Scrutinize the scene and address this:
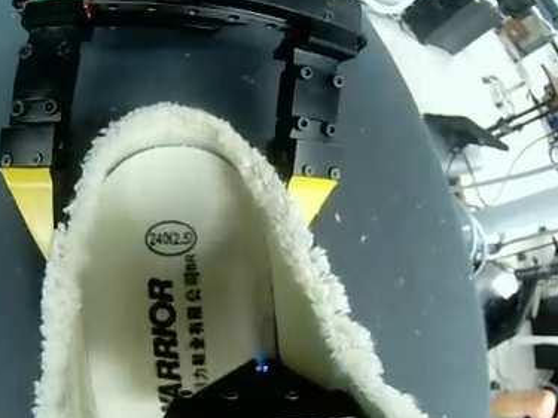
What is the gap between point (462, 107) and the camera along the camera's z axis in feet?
5.796

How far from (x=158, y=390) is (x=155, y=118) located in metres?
0.090

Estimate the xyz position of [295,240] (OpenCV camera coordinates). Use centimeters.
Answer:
(0.5, 0.9, 9.0)

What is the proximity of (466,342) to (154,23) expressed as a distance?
0.878 ft

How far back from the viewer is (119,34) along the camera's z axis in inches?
5.76

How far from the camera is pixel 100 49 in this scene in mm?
139

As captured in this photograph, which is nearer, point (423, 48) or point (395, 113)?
point (395, 113)

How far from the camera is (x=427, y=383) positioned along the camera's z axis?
0.535 feet

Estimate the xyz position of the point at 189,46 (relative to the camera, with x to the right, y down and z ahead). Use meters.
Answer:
(-0.050, -0.096, 0.162)

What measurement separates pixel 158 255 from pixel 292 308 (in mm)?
45

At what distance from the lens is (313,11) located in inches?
3.90

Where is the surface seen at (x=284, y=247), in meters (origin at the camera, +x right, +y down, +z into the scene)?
(0.002, 0.011, 0.090)

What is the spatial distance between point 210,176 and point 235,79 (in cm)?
9.3

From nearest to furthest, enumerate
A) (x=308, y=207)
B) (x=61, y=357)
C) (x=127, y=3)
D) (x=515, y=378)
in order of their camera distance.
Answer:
(x=61, y=357) → (x=127, y=3) → (x=308, y=207) → (x=515, y=378)

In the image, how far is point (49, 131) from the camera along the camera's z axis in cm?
7.6

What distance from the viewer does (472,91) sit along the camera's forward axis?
77.12 inches

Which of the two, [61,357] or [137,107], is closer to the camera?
[61,357]

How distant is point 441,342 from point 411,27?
6.972 feet

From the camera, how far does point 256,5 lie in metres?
0.093

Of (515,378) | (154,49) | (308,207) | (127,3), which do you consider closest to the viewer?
(127,3)

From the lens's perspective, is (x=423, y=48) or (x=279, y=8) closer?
(x=279, y=8)

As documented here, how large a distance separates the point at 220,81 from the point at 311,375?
15.0cm

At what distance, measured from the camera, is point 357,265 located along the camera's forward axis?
0.163m
